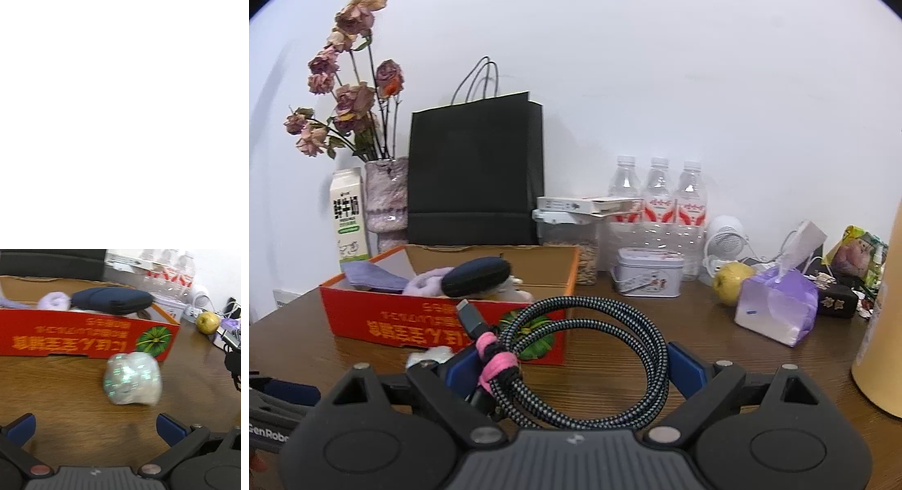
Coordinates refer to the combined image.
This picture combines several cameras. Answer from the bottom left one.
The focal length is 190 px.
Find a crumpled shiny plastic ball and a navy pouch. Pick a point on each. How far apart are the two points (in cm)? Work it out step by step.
Crumpled shiny plastic ball: pixel (132, 381), depth ≈ 17.6 cm
Navy pouch: pixel (112, 300), depth ≈ 22.1 cm
Difference in the image plane ≈ 9.7 cm
Depth difference = 22.1 − 17.6 = 4.5 cm
Straight-line distance = √(difference in the image plane² + depth difference²) = √(9.7² + 4.5²) = 10.7 cm
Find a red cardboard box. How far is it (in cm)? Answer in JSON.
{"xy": [46, 341], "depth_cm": 23.8}
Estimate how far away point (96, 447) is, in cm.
16.1
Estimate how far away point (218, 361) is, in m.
0.359
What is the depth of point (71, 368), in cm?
24.6
